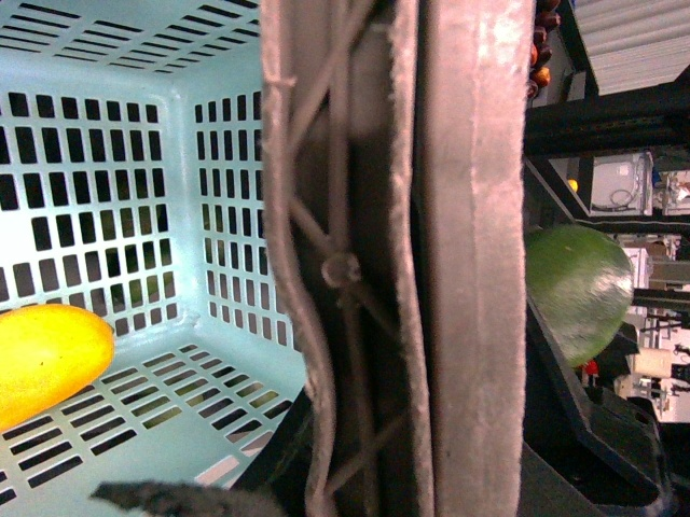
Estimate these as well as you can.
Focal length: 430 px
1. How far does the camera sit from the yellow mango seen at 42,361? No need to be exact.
Roughly 233 mm
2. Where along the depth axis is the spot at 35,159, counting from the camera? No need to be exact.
Roughly 256 mm
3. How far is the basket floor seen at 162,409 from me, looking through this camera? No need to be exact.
Roughly 274 mm
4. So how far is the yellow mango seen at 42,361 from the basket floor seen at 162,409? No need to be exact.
Roughly 75 mm
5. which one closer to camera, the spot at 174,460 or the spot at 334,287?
The spot at 334,287
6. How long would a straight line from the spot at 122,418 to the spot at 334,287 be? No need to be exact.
Roughly 252 mm
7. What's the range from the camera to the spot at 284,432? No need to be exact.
Roughly 82 mm
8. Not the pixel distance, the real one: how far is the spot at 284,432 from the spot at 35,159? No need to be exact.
Roughly 264 mm
